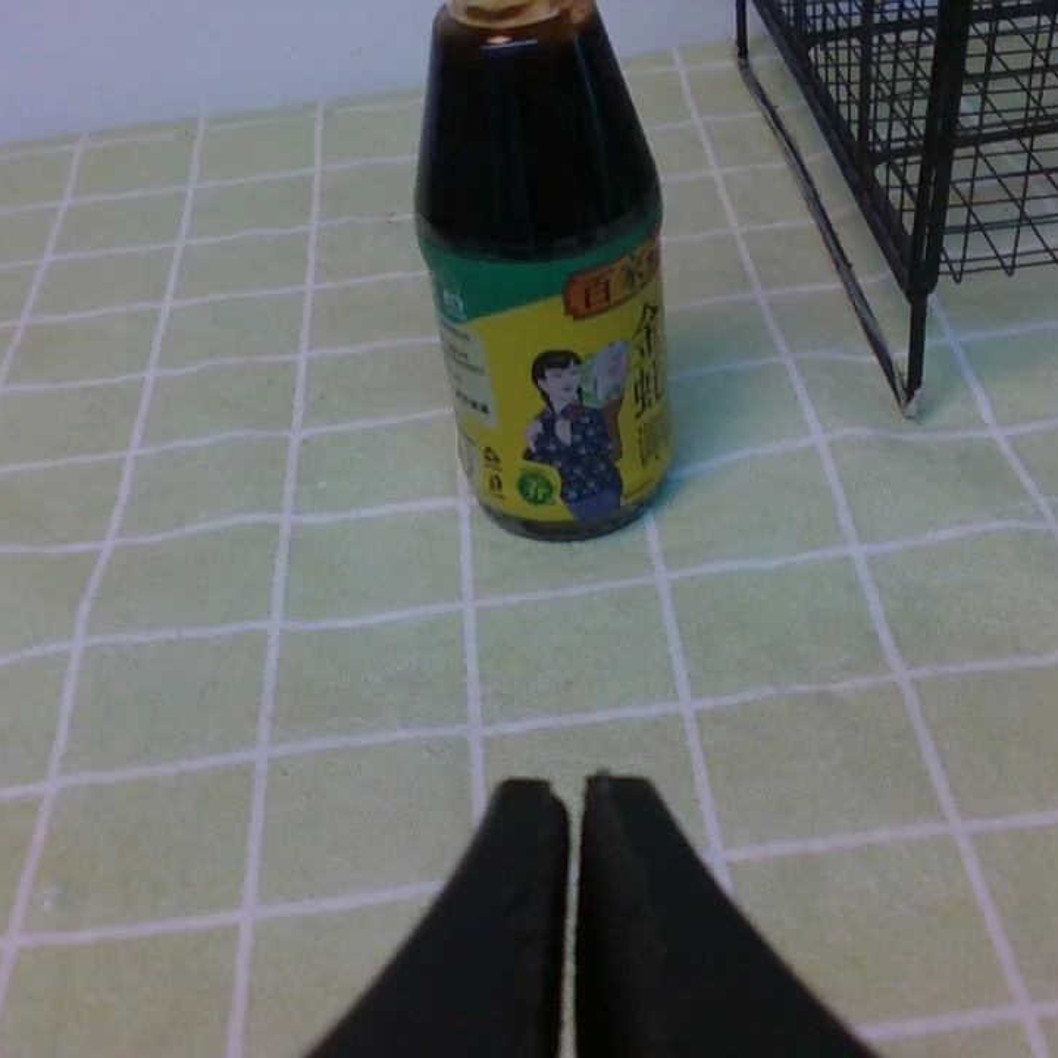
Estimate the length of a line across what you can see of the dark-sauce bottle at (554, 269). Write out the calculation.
True size ≈ 5.1 cm
Edges: (428, 274), (660, 265)
Apparent size = √((660 - 428)² + (274 - 265)²) = 232 px
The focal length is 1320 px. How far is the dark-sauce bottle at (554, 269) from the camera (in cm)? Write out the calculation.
Depth = focal length × true size / apparent size = 1320 × 5.1 / 232 = 29.0 cm
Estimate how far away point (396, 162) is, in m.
0.494
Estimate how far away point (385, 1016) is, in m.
0.078
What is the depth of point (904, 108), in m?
0.469
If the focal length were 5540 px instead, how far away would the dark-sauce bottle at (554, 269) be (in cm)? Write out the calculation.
Depth = focal length × true size / apparent size = 5540 × 5.1 / 232 = 121.8 cm
